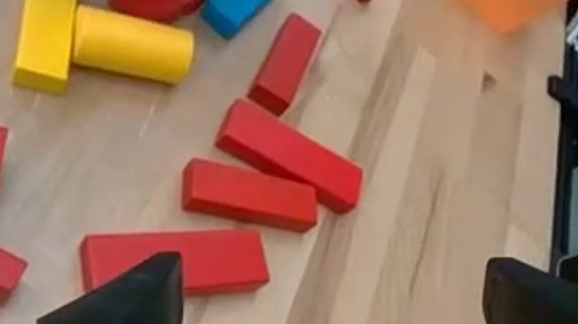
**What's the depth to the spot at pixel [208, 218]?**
around 32.6 cm

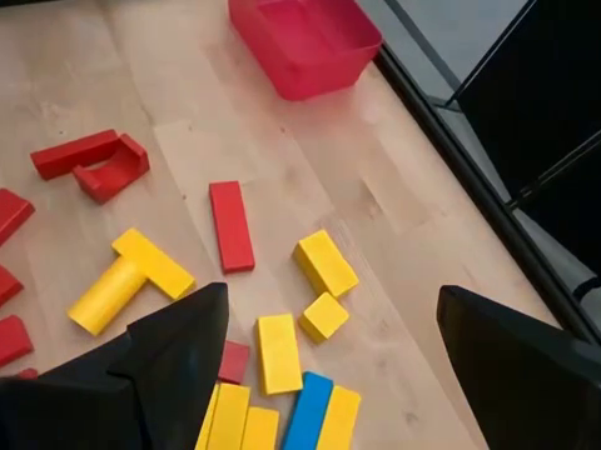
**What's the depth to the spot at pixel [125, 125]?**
around 42.3 cm

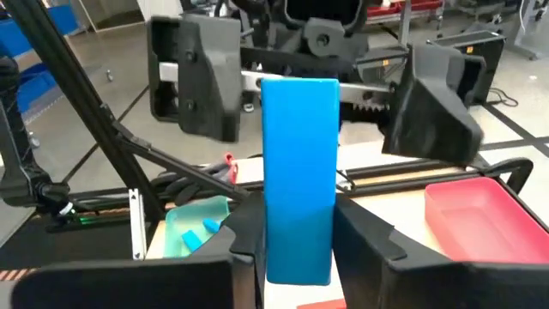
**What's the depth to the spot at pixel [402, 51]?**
around 209.2 cm

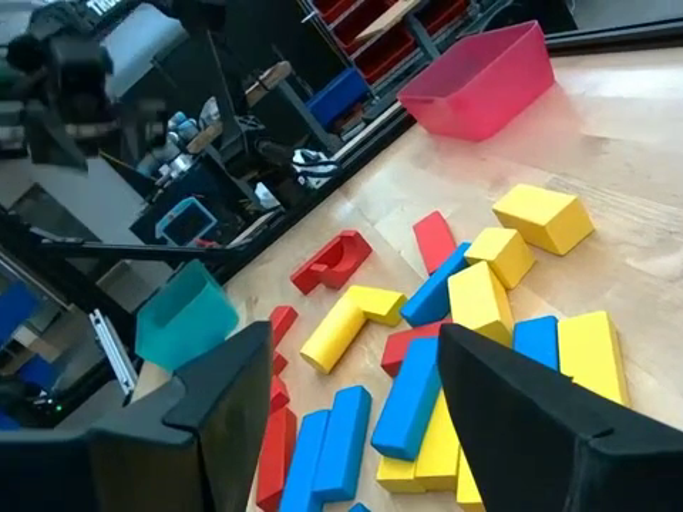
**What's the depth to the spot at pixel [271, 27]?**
around 435.9 cm

